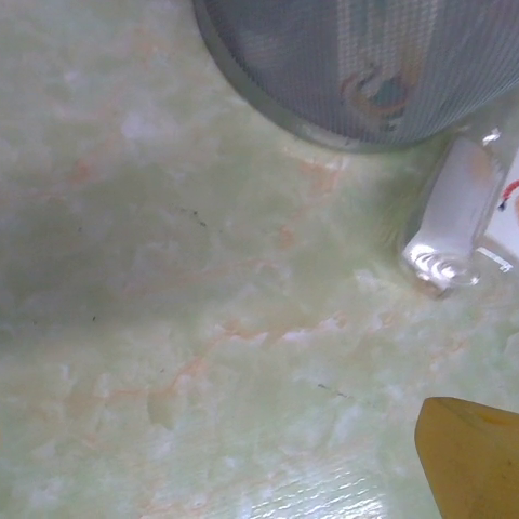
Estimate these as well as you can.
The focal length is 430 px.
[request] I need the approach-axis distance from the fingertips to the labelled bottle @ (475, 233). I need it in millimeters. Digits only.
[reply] 137
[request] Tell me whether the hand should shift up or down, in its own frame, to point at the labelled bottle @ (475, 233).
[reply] down
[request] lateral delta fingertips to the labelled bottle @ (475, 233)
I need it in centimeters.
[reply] right: 14.3
